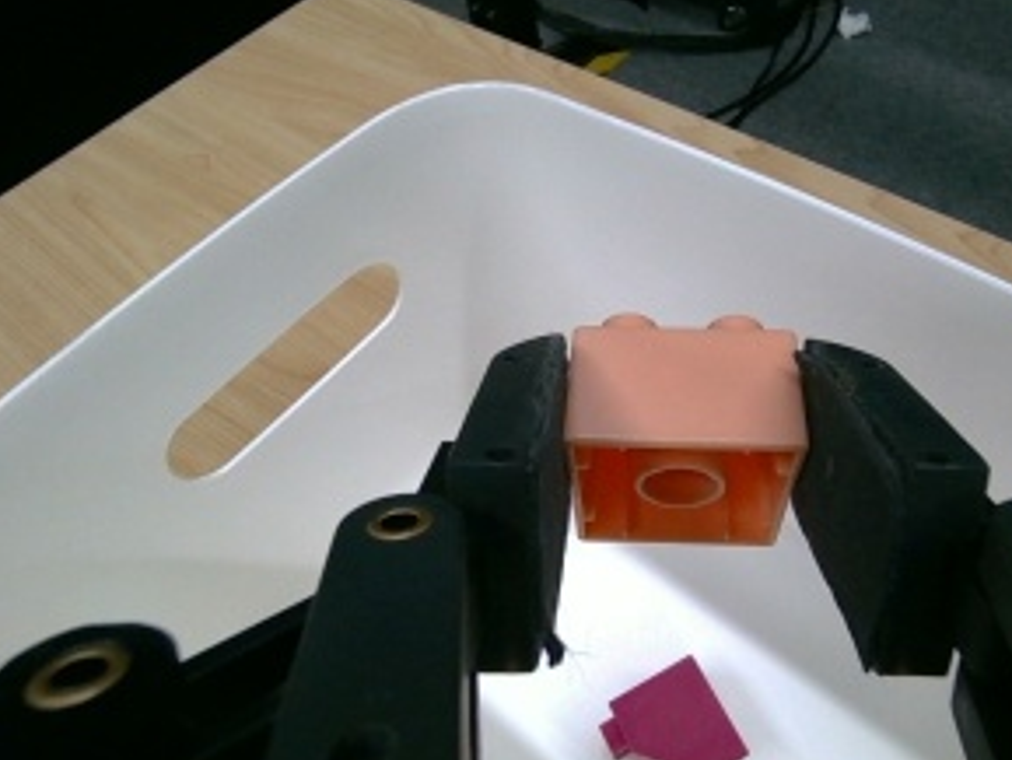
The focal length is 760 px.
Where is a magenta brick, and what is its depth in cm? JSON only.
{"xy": [674, 723], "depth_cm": 24.5}
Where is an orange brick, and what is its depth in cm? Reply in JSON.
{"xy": [684, 429], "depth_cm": 9.9}
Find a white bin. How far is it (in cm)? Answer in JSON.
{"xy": [159, 309], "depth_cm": 17.8}
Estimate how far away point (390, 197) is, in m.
0.216
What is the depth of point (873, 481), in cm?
7.9
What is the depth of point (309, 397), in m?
0.228
